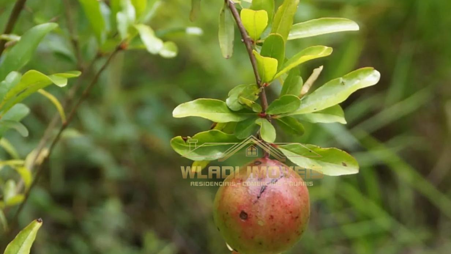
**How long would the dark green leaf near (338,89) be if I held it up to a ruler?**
Approximately 4.6 cm.

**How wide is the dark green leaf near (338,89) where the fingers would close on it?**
Approximately 1.2 cm.

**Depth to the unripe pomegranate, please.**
Approximately 43.0 cm.

